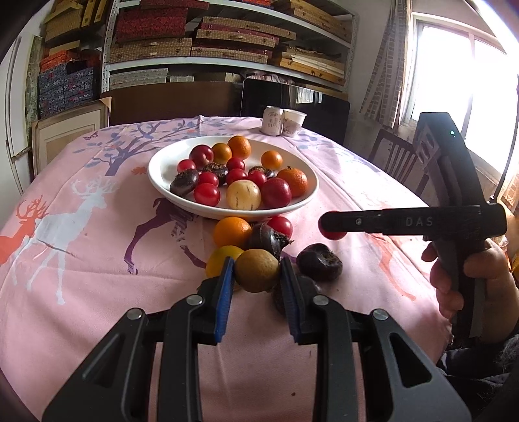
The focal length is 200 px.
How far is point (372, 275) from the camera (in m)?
0.186
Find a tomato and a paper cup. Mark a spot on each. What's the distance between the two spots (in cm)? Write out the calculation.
Tomato: pixel (281, 226), depth: about 20.5 cm
Paper cup: pixel (294, 123), depth: about 57.6 cm
Offset across the image: about 31.1 cm
Depth offset = 57.6 - 20.5 = 37.1 cm
Distance = sqrt(offset across the image^2 + depth offset^2) = sqrt(31.1^2 + 37.1^2) = 48.4 cm
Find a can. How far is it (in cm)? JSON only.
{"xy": [272, 120], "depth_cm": 56.4}
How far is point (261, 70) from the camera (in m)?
1.186
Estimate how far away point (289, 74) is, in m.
1.223
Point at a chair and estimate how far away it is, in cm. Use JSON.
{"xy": [397, 159], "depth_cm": 80.4}
